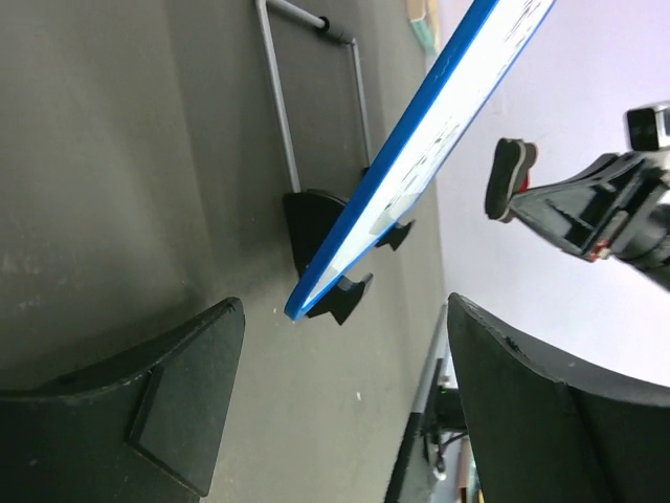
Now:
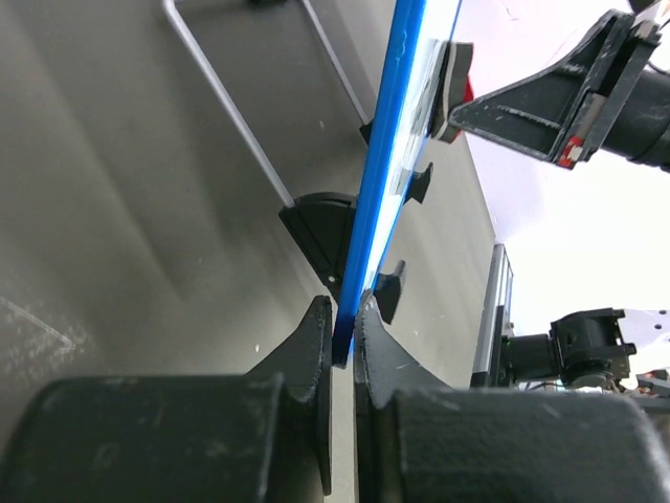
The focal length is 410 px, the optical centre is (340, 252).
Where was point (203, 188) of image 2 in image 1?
[263, 163]
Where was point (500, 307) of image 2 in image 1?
[440, 359]
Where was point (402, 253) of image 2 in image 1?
[379, 279]
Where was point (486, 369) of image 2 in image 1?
[421, 411]
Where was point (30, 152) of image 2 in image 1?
[169, 87]
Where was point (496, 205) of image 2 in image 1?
[450, 269]
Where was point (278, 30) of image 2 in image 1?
[330, 60]
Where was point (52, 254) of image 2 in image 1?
[165, 170]
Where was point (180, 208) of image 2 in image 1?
[247, 172]
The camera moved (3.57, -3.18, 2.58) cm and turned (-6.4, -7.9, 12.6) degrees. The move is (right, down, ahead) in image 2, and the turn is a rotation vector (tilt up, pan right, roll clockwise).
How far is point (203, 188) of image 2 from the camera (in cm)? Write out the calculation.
Match in image 1: (263, 163)
Lens distortion: small
With the camera's turn undone = (263, 163) rotated by (6.4, 7.9, -12.6) degrees = (296, 129)
Shift in x = 296 − 203 = 93 px
Pixels from centre = 296 − 340 = -44 px
Depth = (focal length × move right − pixels from centre × move ahead) / shift = (410 × 3.57 − (-44) × 2.58) / 93 = (1463.7 − (-113.52)) / 93 = 1577.22 / 93 = 17.0 cm
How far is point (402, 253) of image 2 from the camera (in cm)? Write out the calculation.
Match in image 1: (379, 279)
Lens distortion: small
With the camera's turn undone = (379, 279) rotated by (6.4, 7.9, -12.6) degrees = (437, 218)
Shift in x = 437 − 402 = 35 px
Pixels from centre = 437 − 340 = 97 px
Depth = (focal length × move right − pixels from centre × move ahead) / shift = (410 × 3.57 − 97 × 2.58) / 35 = (1463.7 − 250.26) / 35 = 1213.44 / 35 = 34.7 cm
